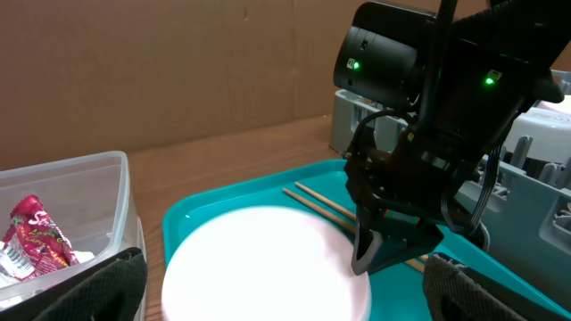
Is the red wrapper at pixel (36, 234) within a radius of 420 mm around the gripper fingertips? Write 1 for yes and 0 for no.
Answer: 1
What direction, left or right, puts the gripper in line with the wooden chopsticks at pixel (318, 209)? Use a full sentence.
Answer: Measured against the claw, the wooden chopsticks at pixel (318, 209) lie right.
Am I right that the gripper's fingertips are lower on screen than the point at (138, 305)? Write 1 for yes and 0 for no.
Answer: 0.
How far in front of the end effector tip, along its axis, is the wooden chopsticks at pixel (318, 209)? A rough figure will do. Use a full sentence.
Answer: Counting only the direction the gripper points, the wooden chopsticks at pixel (318, 209) are ahead of the jaw tips by 248 mm.
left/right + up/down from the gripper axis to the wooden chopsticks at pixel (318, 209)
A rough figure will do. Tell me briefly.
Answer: Move the gripper 42 mm right and 155 mm down.
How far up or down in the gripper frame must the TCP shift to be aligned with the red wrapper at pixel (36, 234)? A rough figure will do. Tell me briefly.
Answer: The gripper should go 90 mm down.
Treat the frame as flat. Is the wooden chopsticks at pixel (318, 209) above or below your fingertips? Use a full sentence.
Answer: The wooden chopsticks at pixel (318, 209) appears above the fingertips in the frame.
